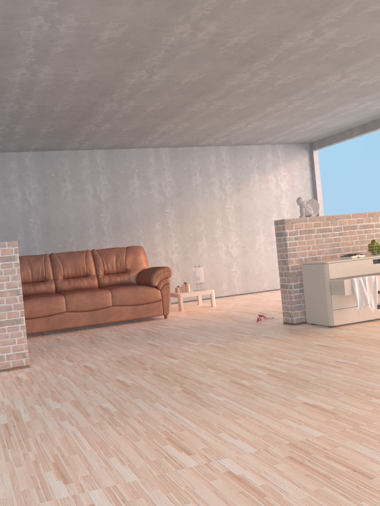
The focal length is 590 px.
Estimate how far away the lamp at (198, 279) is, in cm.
841.7
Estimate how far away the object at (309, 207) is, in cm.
597.7
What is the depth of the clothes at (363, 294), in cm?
529.7
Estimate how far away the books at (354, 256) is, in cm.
571.0
